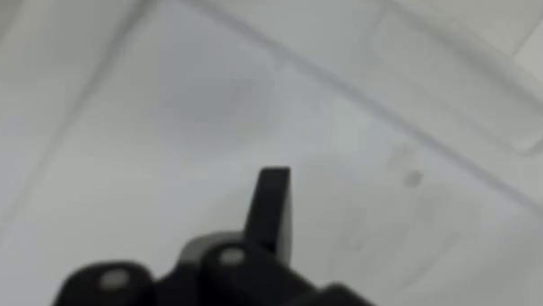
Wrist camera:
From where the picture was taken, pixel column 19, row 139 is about 0.16 m away.
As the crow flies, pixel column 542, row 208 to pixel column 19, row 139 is 0.14 m.
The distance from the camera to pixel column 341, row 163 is 0.17 m.
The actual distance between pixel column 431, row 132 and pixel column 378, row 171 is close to 0.02 m.
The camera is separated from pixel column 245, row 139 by 0.17 m.
